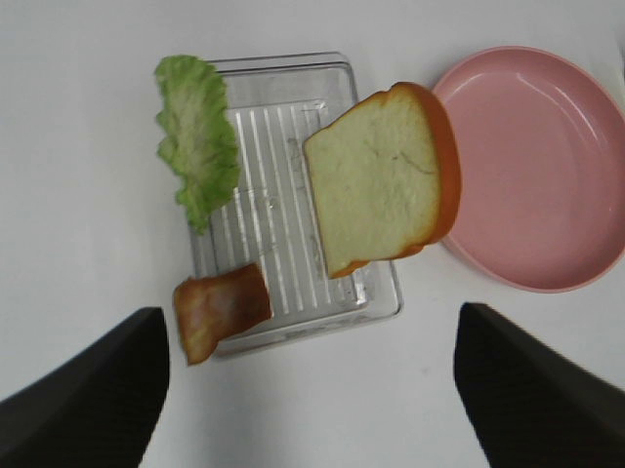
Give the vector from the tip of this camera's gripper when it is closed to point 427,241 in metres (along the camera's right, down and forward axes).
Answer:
(0.065, -0.016, 0.150)

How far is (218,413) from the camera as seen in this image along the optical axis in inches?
13.05

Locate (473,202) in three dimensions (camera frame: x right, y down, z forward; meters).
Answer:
(0.136, -0.009, 0.405)

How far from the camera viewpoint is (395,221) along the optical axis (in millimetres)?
289

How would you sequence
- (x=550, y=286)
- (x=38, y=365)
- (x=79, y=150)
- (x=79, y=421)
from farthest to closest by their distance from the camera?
(x=550, y=286) → (x=79, y=150) → (x=38, y=365) → (x=79, y=421)

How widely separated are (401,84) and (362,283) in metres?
0.160

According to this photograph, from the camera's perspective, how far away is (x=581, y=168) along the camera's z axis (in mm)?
436

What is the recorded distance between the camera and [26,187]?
333 millimetres

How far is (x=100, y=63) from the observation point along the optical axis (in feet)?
1.192

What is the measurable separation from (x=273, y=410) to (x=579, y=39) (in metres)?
0.445

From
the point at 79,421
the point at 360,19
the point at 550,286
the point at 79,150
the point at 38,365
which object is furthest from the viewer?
the point at 360,19

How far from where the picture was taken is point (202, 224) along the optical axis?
0.312 meters

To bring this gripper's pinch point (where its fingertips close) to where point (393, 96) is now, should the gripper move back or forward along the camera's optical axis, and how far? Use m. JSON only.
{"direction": "forward", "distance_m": 0.165}

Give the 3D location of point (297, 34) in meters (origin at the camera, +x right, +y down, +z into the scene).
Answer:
(-0.011, -0.150, 0.407)

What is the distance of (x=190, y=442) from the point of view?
32.4 centimetres

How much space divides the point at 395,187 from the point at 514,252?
0.563 ft

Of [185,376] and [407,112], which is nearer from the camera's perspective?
[407,112]

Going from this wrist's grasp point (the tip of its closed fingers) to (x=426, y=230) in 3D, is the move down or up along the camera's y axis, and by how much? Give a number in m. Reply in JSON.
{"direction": "up", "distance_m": 0.022}

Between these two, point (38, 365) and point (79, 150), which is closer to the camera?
point (38, 365)

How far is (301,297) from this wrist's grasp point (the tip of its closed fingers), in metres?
0.242

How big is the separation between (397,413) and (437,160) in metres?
0.204

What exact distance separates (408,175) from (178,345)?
0.195 m

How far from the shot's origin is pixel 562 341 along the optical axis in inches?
15.90

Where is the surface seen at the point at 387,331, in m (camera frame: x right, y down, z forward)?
(0.059, 0.092, 0.371)

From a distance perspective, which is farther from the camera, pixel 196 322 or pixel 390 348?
pixel 390 348

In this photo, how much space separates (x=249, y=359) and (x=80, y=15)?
11.29 inches

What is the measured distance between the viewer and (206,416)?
329 mm
